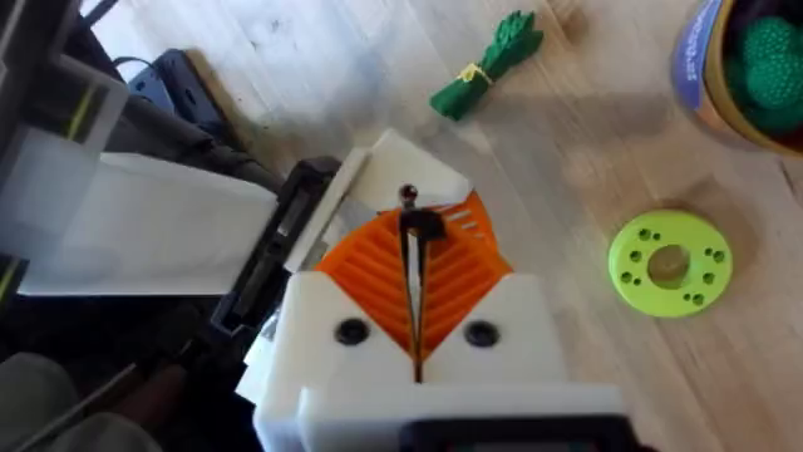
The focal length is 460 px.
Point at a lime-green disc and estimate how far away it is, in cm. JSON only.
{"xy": [668, 261], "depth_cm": 38.2}
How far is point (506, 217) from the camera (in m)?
0.40
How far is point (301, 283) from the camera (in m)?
0.15
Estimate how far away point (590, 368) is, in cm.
41.4
